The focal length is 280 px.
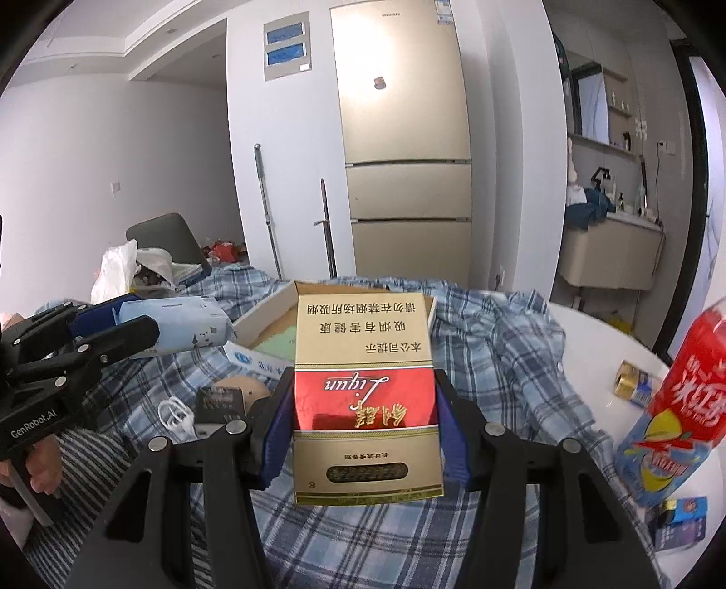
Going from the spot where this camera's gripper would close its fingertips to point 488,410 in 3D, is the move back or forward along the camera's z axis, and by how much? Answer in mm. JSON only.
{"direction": "forward", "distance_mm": 113}

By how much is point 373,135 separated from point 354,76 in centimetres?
28.6

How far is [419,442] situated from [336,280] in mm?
426

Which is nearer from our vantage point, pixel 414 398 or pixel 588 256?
pixel 414 398

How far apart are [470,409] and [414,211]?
1.120 m

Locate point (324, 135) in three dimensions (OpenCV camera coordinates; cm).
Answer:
(-22.5, -100.7, 145.2)

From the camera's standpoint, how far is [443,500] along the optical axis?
0.560 feet

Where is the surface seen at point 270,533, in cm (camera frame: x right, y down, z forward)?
(-6.8, 17.0, 14.4)

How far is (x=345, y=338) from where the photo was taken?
0.357 ft

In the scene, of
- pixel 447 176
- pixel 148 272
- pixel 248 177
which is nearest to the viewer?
pixel 148 272

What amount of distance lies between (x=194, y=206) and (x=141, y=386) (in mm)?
3193

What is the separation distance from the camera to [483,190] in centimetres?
145.5

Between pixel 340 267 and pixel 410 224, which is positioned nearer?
pixel 410 224

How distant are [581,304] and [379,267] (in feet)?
5.040

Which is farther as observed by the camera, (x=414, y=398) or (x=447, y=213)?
(x=447, y=213)

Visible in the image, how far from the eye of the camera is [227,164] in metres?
3.053

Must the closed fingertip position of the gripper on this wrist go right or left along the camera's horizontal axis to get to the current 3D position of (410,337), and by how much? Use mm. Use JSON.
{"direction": "right", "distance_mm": 18}

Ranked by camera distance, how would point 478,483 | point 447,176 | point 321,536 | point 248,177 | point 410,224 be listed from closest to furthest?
point 478,483, point 321,536, point 447,176, point 410,224, point 248,177

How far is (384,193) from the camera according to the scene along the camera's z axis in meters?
1.096

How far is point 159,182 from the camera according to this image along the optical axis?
2152 mm

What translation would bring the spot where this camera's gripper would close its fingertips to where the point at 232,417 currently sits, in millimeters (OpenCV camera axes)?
(-110, 60, 74)

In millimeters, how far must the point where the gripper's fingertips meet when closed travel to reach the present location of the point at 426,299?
278

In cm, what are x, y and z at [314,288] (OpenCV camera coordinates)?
(-7.8, -2.3, 45.8)

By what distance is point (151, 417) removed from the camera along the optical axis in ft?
0.794

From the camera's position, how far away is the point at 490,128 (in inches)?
49.61

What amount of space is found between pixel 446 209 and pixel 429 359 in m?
1.102

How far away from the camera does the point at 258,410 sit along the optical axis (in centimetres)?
8.4
